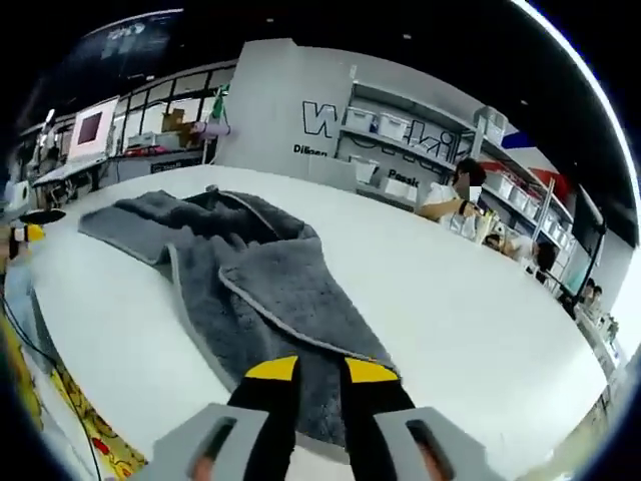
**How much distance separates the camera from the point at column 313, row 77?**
Its depth is about 2.0 m.

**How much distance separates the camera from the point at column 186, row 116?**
Its depth is about 2.7 m.

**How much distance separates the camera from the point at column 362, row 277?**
Its depth is about 0.4 m.

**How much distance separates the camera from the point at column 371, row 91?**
Its depth is about 1.7 m.

